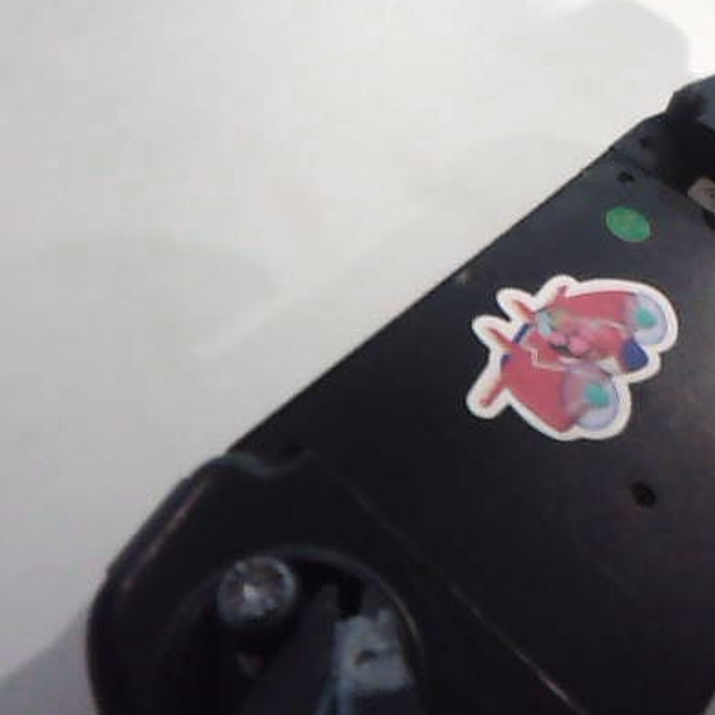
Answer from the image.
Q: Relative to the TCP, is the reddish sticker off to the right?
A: Yes.
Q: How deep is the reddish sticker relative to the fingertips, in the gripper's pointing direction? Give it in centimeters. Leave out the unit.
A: 7.1
